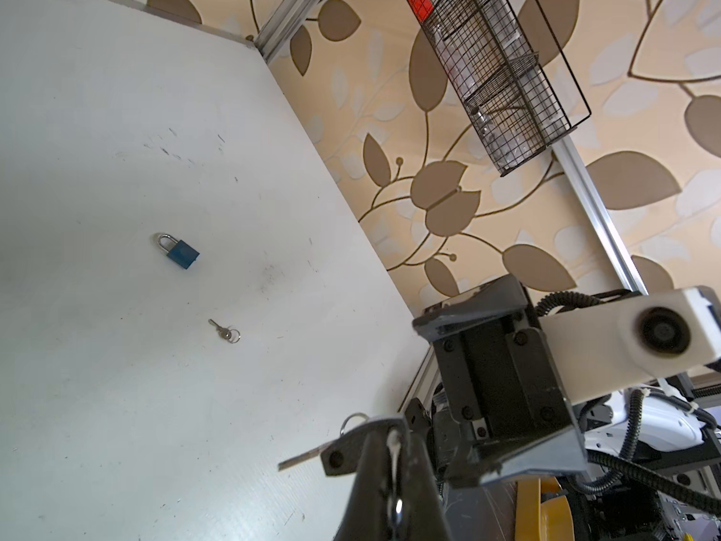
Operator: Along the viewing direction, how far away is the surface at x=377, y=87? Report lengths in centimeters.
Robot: The camera is 67.3 cm from the surface at x=377, y=87.
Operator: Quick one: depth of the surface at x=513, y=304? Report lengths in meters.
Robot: 0.175 m from the camera.
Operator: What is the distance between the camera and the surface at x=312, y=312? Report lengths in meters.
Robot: I'd estimate 0.506 m.
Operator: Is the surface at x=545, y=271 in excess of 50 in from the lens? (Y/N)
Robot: N
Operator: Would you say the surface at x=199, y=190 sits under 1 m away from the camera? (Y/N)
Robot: Y
